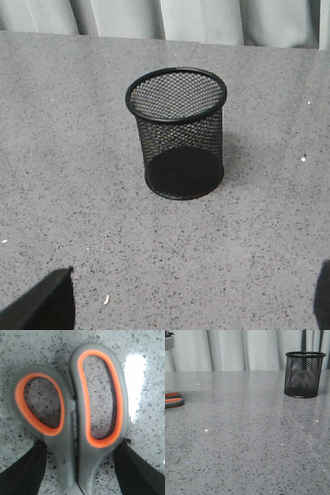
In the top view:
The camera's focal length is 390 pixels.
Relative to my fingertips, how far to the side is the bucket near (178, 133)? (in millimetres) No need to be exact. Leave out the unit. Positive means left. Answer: 13
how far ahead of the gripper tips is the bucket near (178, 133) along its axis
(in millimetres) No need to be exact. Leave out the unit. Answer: 224
